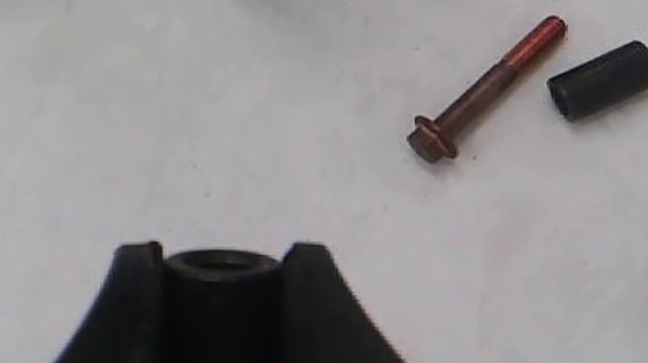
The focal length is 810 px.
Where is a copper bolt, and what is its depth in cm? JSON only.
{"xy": [432, 140], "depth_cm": 30.1}
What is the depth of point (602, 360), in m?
0.28
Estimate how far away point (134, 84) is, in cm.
36.1
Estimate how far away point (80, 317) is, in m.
0.33
